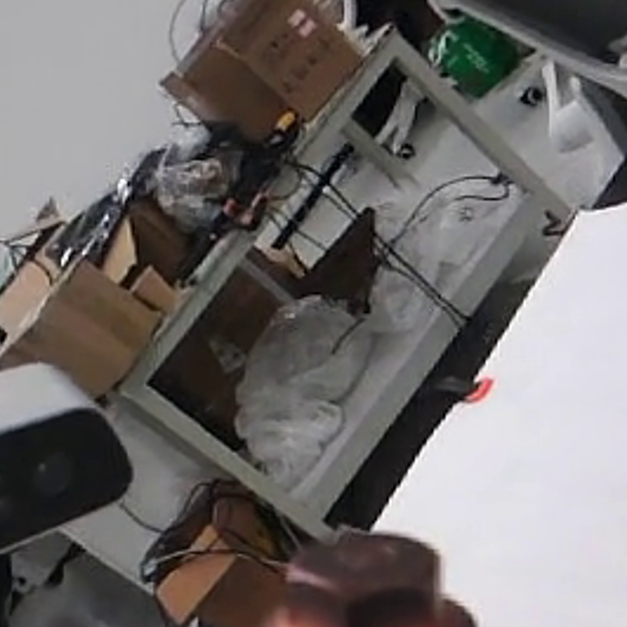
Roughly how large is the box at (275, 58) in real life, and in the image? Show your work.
Actual size ≈ 29.2 cm
Edges: (222, 119), (318, 9)
Size in pixels = √((318 − 222)² + (119 − 9)²) = 146 px
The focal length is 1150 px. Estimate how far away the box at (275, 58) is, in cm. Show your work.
Distance = focal length × actual size / size in pixels = 1150 × 29.2 / 146 = 230.0 cm
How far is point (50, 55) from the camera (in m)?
3.416
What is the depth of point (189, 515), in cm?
262.0
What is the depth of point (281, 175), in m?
2.266
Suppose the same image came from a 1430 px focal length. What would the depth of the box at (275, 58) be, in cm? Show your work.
Distance = focal length × actual size / size in pixels = 1430 × 29.2 / 146 = 286.0 cm
